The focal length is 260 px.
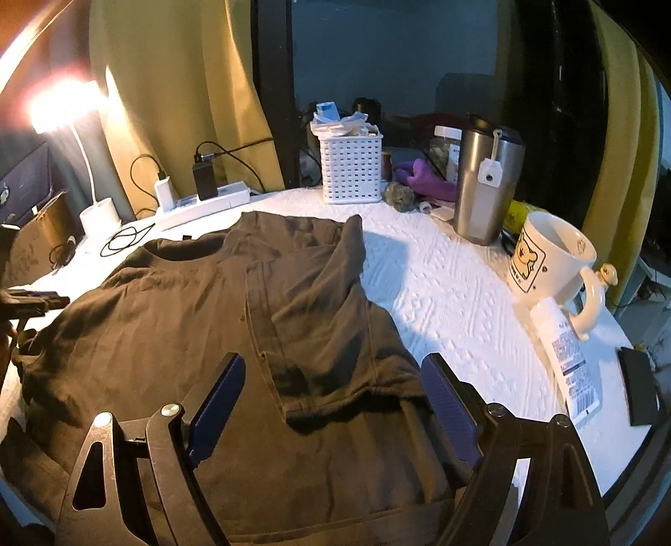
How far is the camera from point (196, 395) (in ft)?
0.25

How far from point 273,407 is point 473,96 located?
2.422 feet

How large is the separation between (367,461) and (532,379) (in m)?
0.16

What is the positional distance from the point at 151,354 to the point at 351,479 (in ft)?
0.68

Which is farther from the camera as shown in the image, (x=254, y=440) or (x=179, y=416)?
(x=254, y=440)

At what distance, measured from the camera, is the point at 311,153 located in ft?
1.42

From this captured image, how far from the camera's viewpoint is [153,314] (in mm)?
235

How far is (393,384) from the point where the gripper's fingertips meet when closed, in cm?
5.7

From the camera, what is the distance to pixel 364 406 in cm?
16.3

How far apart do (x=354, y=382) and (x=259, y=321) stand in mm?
103

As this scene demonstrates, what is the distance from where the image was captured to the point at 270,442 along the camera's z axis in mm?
148

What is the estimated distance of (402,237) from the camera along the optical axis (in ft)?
1.07

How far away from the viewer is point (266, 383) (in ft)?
0.60

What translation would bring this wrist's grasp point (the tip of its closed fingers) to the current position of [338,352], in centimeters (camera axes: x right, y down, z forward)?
(0.3, 1.2, 5.7)

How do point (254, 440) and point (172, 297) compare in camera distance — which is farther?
point (172, 297)

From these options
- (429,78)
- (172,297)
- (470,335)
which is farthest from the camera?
(429,78)

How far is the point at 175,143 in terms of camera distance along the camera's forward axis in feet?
1.19

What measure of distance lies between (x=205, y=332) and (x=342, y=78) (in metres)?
0.59

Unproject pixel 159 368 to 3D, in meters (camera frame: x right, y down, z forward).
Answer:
(-0.157, 0.074, 0.187)

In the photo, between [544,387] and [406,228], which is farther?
[406,228]

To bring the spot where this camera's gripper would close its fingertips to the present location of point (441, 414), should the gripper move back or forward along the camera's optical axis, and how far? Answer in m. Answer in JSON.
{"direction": "back", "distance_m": 0.043}

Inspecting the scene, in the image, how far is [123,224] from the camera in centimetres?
42.6

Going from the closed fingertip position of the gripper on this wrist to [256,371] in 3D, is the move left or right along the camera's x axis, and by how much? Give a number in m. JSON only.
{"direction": "left", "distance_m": 0.062}

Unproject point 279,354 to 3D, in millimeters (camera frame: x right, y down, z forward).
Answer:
(-40, 51, 186)

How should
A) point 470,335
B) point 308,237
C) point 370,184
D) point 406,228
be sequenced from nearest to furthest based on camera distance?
point 470,335
point 308,237
point 406,228
point 370,184

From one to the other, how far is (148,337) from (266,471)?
0.588 feet

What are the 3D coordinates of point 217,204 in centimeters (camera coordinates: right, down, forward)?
(-20.9, -15.0, 41.8)
